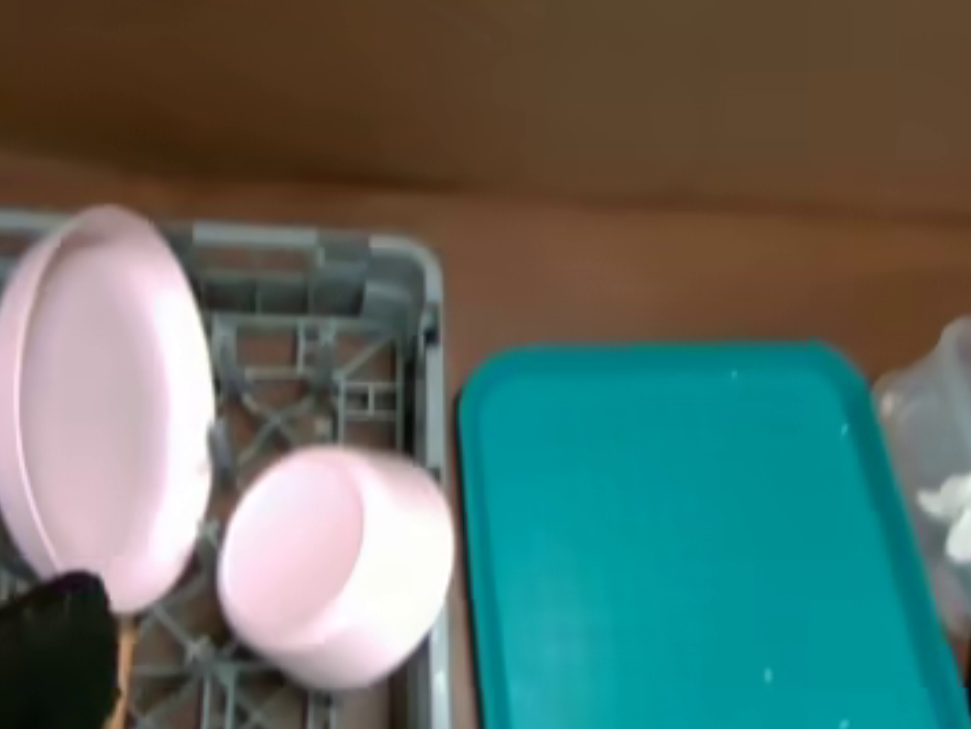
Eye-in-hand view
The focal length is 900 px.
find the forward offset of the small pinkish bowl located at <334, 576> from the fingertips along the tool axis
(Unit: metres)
0.235 m
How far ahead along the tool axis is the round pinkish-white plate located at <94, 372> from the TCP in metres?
0.296 m
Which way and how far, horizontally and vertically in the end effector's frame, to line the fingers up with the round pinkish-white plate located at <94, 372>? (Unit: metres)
Left: 0.217 m; down: 0.144 m
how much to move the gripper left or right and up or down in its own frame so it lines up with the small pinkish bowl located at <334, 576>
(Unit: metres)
Left: 0.096 m; down: 0.213 m
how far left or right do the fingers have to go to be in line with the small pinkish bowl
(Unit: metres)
Left: 0.096 m
